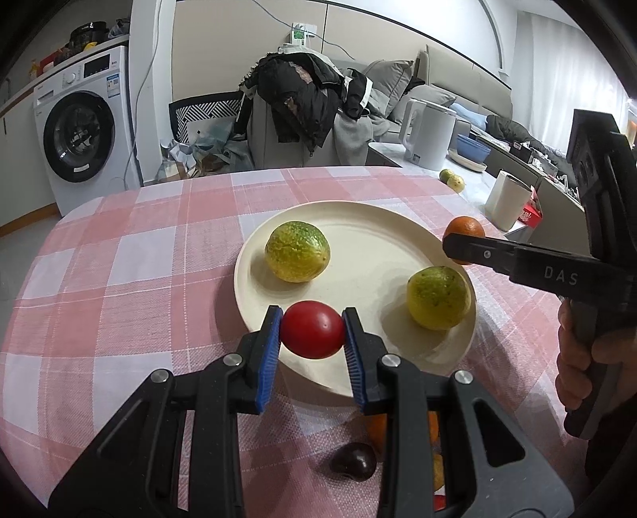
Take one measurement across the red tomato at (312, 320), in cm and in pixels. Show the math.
Actual span ≈ 2.9 cm
Opposite edges: (312, 300), (312, 359)
Span in the image = 359 - 300 = 59 px
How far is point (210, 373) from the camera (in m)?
0.068
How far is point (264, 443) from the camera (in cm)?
11.4
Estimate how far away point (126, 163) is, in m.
0.957
